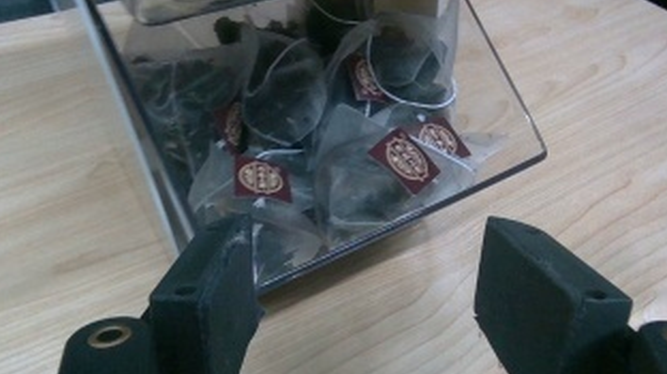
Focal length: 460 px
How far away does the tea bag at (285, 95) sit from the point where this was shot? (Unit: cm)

16.4cm

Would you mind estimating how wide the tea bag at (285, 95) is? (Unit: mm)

27mm

